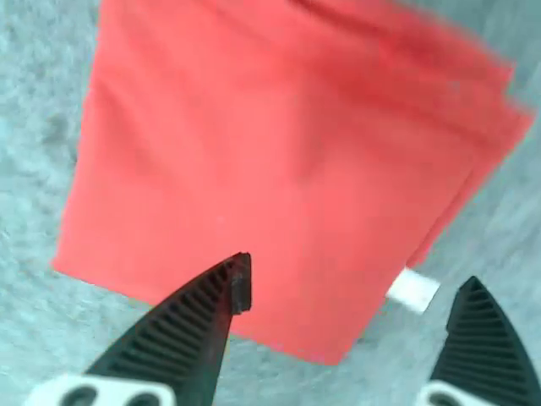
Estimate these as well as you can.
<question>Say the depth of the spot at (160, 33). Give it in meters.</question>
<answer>0.155 m</answer>
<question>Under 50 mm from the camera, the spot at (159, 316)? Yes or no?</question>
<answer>no</answer>
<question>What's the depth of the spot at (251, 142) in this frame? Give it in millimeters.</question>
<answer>171 mm</answer>
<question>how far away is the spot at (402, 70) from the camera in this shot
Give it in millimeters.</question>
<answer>159 mm</answer>
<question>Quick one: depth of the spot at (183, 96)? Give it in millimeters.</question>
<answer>164 mm</answer>
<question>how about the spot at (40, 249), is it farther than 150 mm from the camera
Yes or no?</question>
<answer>yes</answer>
